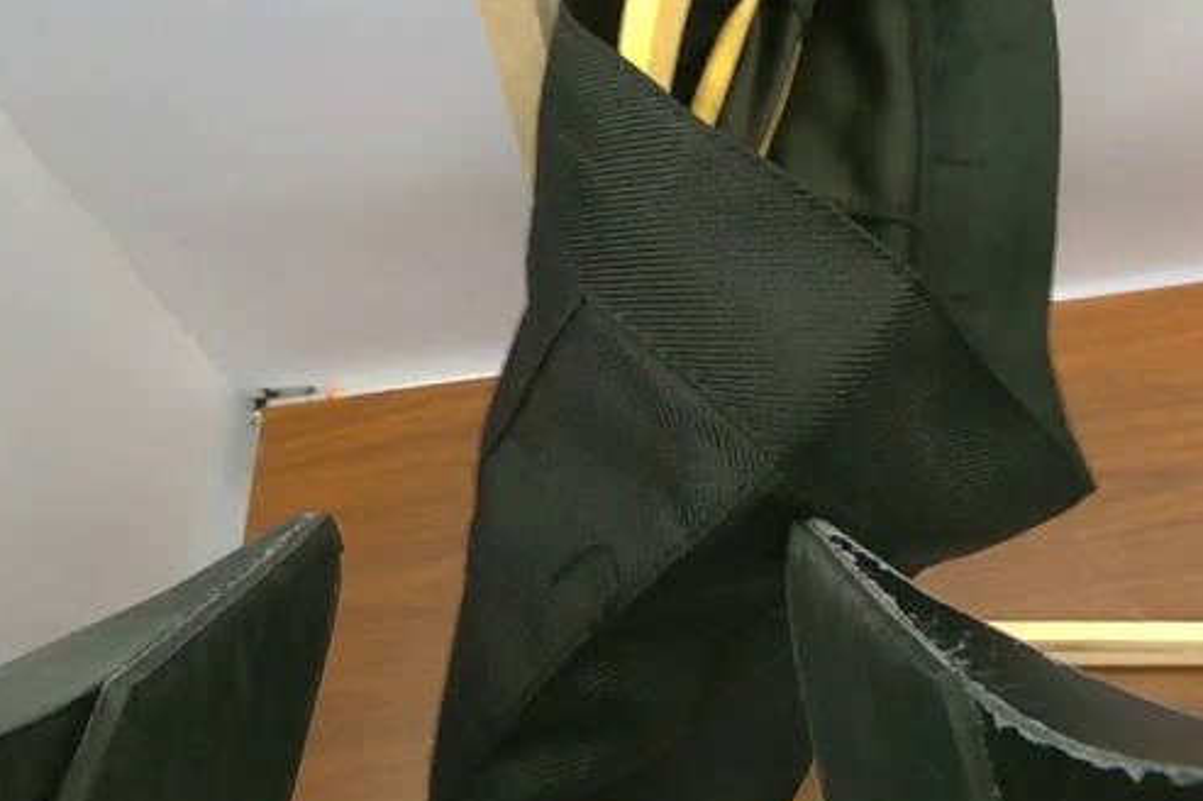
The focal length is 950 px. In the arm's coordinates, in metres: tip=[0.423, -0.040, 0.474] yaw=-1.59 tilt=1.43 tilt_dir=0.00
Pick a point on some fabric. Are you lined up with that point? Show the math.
Fabric: pixel (762, 345)
Spot straight below the gripper: (561, 533)
Gap right in the picture: about 0.033 m
Gap up in the picture: about 0.015 m
Picture right, in the arm's axes = (cos(yaw), sin(yaw)) = (cos(-1.59), sin(-1.59)) = (-0.019, -1.000)
Picture up, in the arm's axes = (-sin(yaw), cos(yaw)) = (1.000, -0.019)
Move = gap right * picture right + gap up * picture up = 0.033 * (-0.019, -1.000) + 0.015 * (1.000, -0.019) = (0.014, -0.033) m
Goal = tip + move = (0.423, -0.040) + (0.014, -0.033) = (0.437, -0.073) m
Length of the move = sqrt(0.014^2 + (-0.033)^2) = 0.036 m
Lined up (within 0.02 m)? 0.036 >= 0.02, so no
